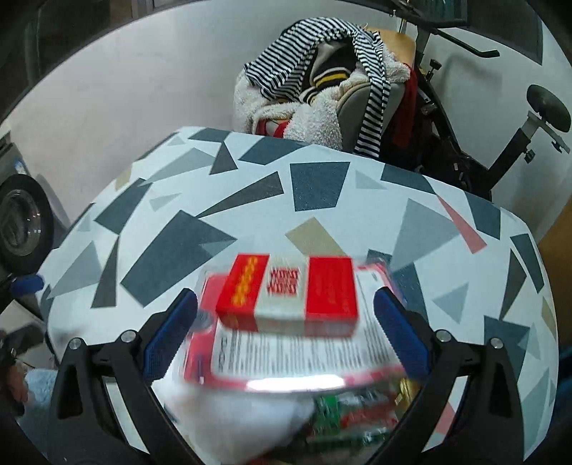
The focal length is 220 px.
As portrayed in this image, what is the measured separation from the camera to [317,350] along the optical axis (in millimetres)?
121

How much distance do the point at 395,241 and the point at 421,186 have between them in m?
0.161

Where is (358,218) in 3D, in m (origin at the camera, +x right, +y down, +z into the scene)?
(0.098, -0.015, 0.289)

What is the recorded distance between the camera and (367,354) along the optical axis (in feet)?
0.378

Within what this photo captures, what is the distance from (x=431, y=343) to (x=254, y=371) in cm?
10.1

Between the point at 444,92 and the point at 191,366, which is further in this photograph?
the point at 444,92

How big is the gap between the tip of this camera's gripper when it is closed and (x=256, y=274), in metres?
0.030

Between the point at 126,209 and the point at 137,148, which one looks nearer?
the point at 126,209

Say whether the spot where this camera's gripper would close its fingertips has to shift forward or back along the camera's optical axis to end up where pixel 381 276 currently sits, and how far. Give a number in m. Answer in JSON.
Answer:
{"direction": "forward", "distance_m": 0.038}

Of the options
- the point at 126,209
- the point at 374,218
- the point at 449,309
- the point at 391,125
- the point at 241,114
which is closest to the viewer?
the point at 449,309

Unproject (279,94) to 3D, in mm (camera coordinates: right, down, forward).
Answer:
(-24, -481, 678)

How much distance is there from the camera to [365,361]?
112 mm

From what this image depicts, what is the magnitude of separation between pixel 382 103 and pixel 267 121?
0.382m

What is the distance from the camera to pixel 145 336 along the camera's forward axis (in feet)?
0.219

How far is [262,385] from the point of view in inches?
4.20

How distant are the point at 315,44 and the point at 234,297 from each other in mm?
702

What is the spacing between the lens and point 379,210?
11.81 inches

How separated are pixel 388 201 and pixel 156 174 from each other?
43.7cm

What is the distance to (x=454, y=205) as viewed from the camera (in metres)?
0.303

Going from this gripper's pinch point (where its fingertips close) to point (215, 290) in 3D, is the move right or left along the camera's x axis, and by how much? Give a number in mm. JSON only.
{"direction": "left", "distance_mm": 56}

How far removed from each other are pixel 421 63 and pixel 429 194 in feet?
2.667

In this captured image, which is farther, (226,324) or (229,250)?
(229,250)

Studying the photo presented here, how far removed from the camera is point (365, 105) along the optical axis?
481 millimetres

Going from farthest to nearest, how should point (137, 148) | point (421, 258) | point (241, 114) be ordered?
point (137, 148), point (241, 114), point (421, 258)

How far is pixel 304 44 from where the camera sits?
51.7 cm

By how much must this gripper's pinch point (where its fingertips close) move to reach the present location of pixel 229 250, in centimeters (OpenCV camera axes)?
(-7.0, -1.1, 13.1)

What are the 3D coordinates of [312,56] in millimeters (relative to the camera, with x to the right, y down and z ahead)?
(80, -533, 523)
